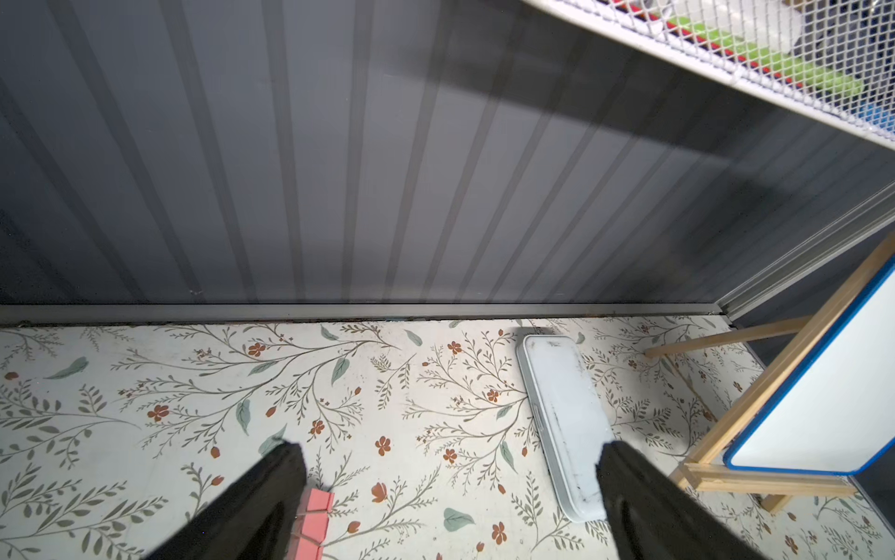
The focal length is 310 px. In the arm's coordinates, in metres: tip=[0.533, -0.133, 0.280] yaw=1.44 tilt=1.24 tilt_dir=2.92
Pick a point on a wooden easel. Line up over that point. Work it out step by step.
Wooden easel: at (697, 473)
Where the gripper would land: (375, 549)
Gap right in the picture ≈ 0.312 m
Gap up in the picture ≈ 0.057 m
Picture right, in the arm's axes = (cos(yaw), sin(yaw)) = (cos(1.44), sin(1.44)) = (0.130, 0.991)
Picture up, in the arm's axes = (-sin(yaw), cos(yaw)) = (-0.991, 0.130)
Move = gap right × picture right + gap up × picture up = 0.312 × (0.130, 0.991) + 0.057 × (-0.991, 0.130) = (-0.016, 0.317) m
Goal = tip + move = (0.533, -0.133) + (-0.016, 0.317) = (0.517, 0.184) m
Length of the move = √((-0.016)² + 0.317²) = 0.317 m
Lined up before the move (within 0.02 m)? 0.317 ≥ 0.02, so no
